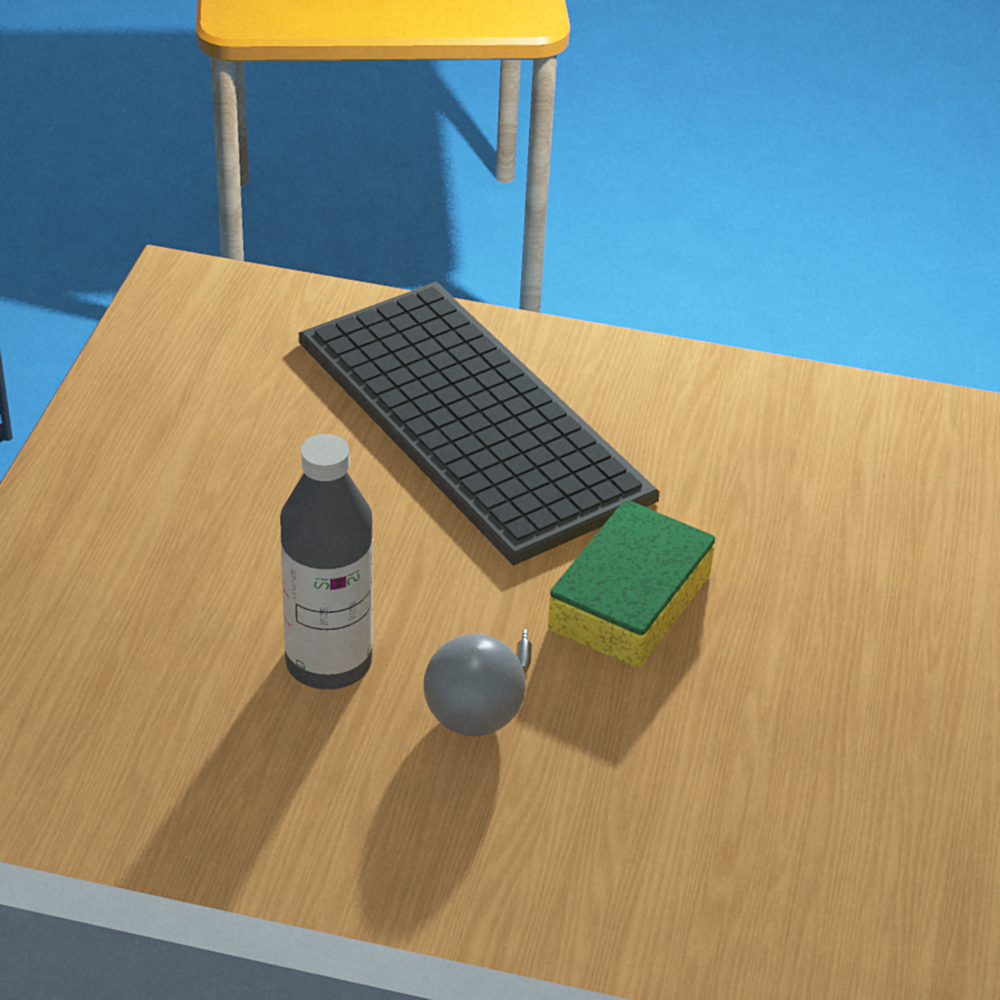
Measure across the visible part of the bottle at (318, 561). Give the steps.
Real size ≈ 5.8 cm
Edges: (281, 563), (372, 560)
Apparent size = √((372 - 281)² + (563 - 560)²) = 91 px
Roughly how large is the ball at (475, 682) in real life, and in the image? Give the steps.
Real size ≈ 6.5 cm
Edges: (438, 720), (510, 649)
Apparent size = √((510 - 438)² + (720 - 649)²) = 101 px
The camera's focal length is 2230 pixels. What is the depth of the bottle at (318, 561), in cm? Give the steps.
Depth = focal length × real size / apparent size = 2230 × 5.8 / 91 = 142.1 cm
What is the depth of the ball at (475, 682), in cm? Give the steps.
Depth = focal length × real size / apparent size = 2230 × 6.5 / 101 = 143.5 cm
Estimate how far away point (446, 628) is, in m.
1.542
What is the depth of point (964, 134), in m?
3.346
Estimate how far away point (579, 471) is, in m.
1.648
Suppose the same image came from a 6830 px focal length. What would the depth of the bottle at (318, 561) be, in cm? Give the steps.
Depth = focal length × real size / apparent size = 6830 × 5.8 / 91 = 435.3 cm
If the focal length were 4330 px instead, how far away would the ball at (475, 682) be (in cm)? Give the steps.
Depth = focal length × real size / apparent size = 4330 × 6.5 / 101 = 278.7 cm
